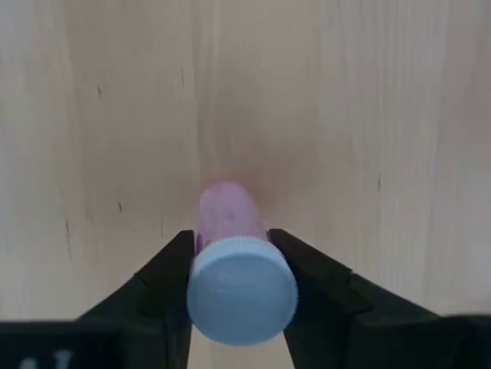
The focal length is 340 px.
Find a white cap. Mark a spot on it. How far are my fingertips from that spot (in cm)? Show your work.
Where the fingertips would meet: at (232, 247), depth ≈ 10.9 cm
White cap: at (243, 295), depth ≈ 8.0 cm
Forward = object depth − fingertip depth = 8.0 − 10.9 = -2.9 cm
Right of the fingertips ≈ 0.0 cm
Down from the fingertips ≈ 0.6 cm
Distance = √(forward² + right² + down²) = √((-2.9)² + 0.0² + 0.6²) = 3.0 cm
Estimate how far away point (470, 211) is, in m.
0.14
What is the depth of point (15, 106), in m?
0.14
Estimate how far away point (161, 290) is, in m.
0.07
